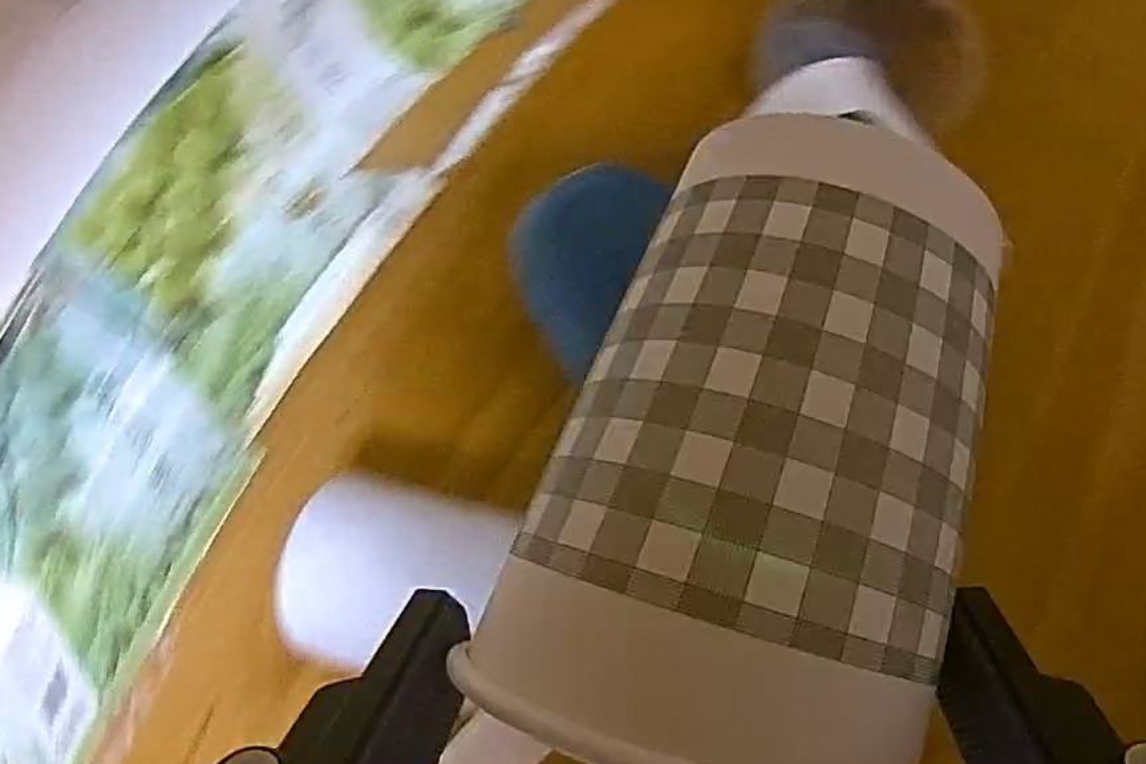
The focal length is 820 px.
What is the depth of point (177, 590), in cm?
30.8
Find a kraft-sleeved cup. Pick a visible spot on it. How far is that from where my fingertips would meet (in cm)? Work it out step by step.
Where the fingertips would meet: at (692, 603), depth ≈ 13.1 cm
Kraft-sleeved cup: at (716, 615), depth ≈ 7.8 cm
Ahead = object depth − fingertip depth = 7.8 − 13.1 = -5.3 cm
Right of the fingertips ≈ 0.2 cm
Down from the fingertips ≈ -1.3 cm
Straight-line distance = √(ahead² + right² + down²) = √((-5.3)² + 0.2² + (-1.3)²) = 5.5 cm
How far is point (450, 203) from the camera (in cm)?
36.2
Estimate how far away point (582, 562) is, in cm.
8.5
